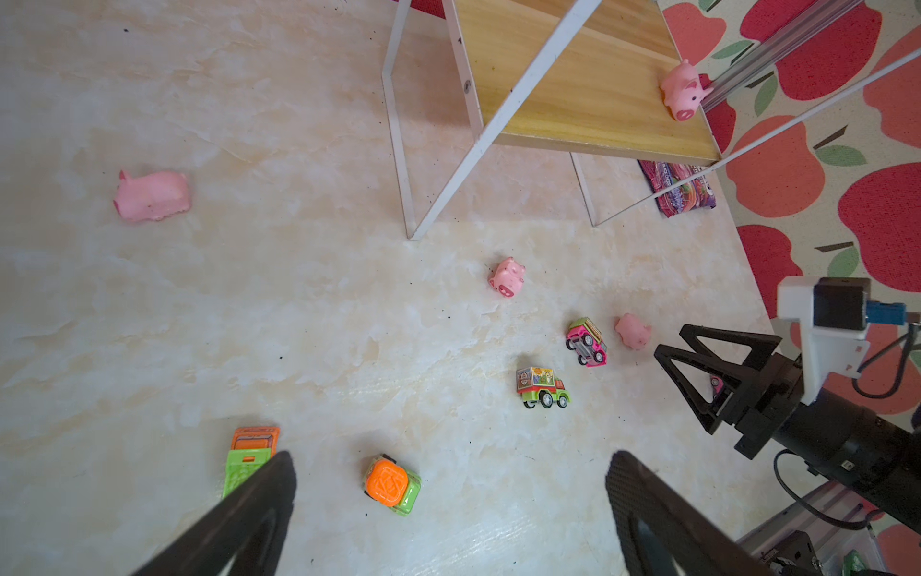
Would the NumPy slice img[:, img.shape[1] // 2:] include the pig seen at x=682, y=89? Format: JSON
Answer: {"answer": "yes"}
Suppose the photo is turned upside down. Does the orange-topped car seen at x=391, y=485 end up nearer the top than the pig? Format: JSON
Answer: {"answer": "yes"}
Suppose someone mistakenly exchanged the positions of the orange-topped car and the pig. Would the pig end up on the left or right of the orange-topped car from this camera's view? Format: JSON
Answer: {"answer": "left"}
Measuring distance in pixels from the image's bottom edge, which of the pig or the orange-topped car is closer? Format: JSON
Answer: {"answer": "the orange-topped car"}
